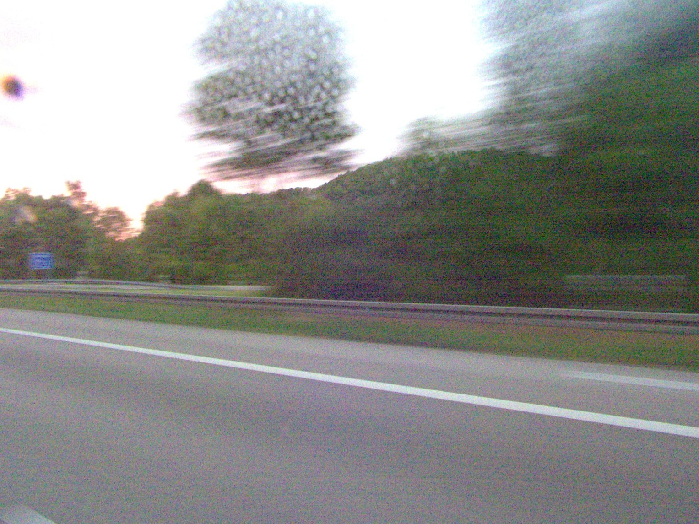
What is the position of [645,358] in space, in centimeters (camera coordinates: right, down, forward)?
(486, 152, 734)

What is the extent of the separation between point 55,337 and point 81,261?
55276 millimetres

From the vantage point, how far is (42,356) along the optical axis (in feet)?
26.1

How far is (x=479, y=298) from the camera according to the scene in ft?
41.2

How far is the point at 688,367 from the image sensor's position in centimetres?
650

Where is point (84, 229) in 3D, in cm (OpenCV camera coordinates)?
(-3353, -402, 5719)

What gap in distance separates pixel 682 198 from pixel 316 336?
9.97 metres

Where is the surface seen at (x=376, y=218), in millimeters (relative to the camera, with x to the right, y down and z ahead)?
(921, -1385, 14987)

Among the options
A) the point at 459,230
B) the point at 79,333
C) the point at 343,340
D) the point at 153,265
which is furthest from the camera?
the point at 153,265

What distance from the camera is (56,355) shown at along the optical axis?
8105mm

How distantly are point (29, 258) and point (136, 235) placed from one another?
14289mm

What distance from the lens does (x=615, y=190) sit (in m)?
11.2

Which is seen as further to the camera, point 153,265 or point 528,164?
point 153,265

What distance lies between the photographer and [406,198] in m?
13.8

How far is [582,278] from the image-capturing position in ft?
36.7

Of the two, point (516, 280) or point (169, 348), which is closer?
point (169, 348)

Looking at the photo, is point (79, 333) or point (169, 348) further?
point (79, 333)

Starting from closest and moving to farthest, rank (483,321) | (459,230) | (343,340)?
1. (483,321)
2. (343,340)
3. (459,230)

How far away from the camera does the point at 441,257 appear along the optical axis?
1311 centimetres

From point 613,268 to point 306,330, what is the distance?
7502 mm

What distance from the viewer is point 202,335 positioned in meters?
10.5

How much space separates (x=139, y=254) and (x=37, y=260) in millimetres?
11464

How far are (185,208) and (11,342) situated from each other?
154 ft
